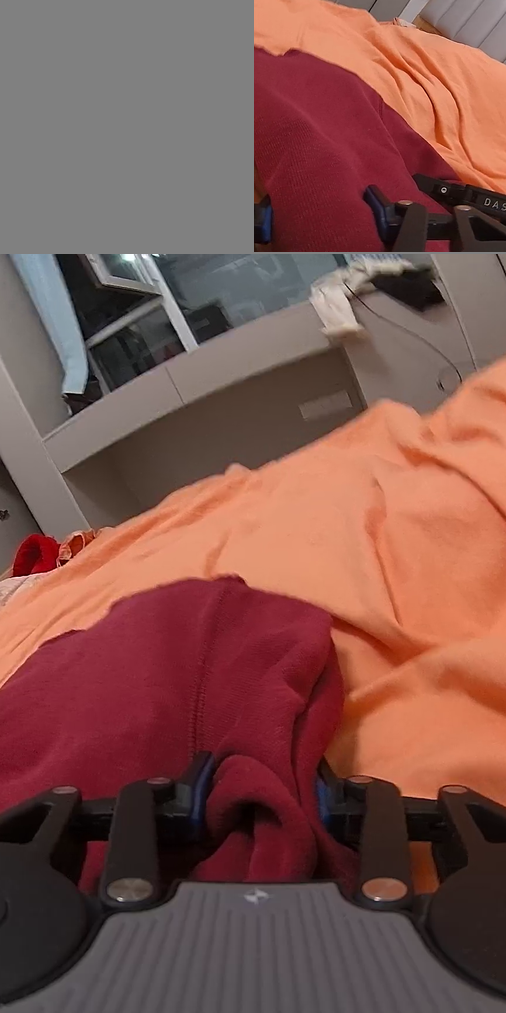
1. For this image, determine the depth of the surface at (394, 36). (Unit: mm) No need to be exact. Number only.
627
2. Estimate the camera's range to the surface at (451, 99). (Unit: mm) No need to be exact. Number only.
494
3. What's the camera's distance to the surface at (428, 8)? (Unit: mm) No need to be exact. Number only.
1428
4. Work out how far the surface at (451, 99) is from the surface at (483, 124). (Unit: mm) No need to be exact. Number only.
106
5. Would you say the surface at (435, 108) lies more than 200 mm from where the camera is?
yes
